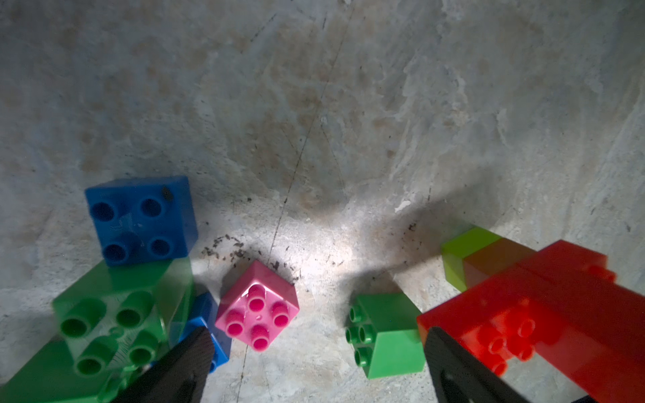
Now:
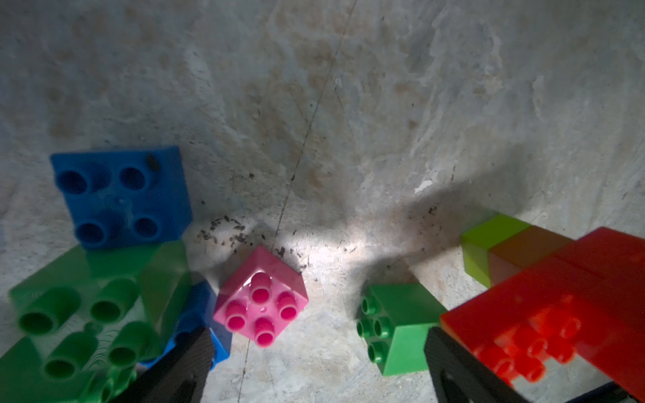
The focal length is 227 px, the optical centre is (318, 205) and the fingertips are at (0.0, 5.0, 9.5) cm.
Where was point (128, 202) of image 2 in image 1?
[146, 226]
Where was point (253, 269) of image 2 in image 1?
[250, 281]
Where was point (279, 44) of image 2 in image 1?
[273, 91]
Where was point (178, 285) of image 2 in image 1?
[184, 296]
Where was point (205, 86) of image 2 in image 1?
[210, 127]
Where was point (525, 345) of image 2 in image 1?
[487, 342]
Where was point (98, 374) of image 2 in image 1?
[114, 375]
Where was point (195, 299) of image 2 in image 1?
[199, 308]
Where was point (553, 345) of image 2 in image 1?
[512, 343]
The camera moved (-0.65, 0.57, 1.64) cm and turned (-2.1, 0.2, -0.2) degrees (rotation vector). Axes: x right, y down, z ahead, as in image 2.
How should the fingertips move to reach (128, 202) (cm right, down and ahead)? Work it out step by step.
Match in image 1: (146, 226)
Lens distortion: small
With the camera's turn undone = (146, 226) rotated by (2.1, -0.2, 0.2) degrees = (145, 217)
Disparity in x = 145 − 128 = 17 px
Pixels from centre = 145 − 318 = -173 px
Depth = (focal length × move right − pixels from centre × move ahead) / disparity = (227 × (-0.65) − (-173) × 1.64) / 17 = (-147.55 − (-283.72)) / 17 = 136.17 / 17 = 8.0 cm
Right of the camera = (x − centre x) × depth / focal length = (128 − 318) × 8.0 / 227 = -6.7 cm
Down from the camera = (y − centre y) × depth / focal length = (202 − 205) × 8.0 / 227 = -0.1 cm
From the fingertips = (right, down, depth) − fingertips = (-6.7, -0.1, 8.0) − (0.0, 5.0, 9.5) = (-6.7, -5.1, -1.5) cm
Between the fingers? no
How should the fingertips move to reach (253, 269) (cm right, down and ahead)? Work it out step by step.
Match in image 1: (250, 281)
Lens distortion: small
With the camera's turn undone = (250, 281) rotated by (2.1, -0.2, 0.2) degrees = (250, 272)
Disparity in x = 250 − 253 = -3 px, too small to triangulate
Depth ≈ 10.4 cm
Right of the camera ≈ -3.0 cm
Down from the camera ≈ 2.7 cm
From the fingertips = (right, down, depth) − fingertips = (-3.0, 2.7, 10.4) − (0.0, 5.0, 9.5) = (-3.0, -2.3, 0.9) cm
Between the fingers? no
